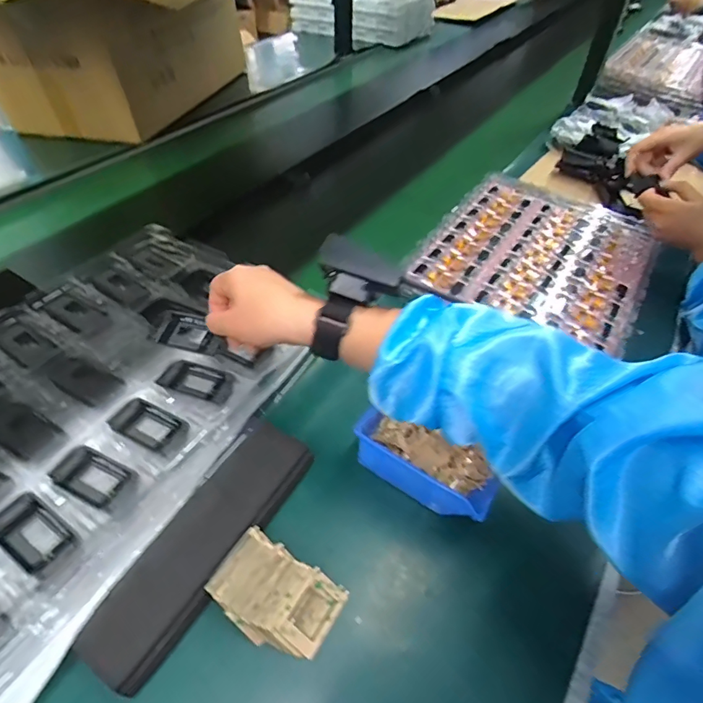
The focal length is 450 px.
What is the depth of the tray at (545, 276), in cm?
69.8
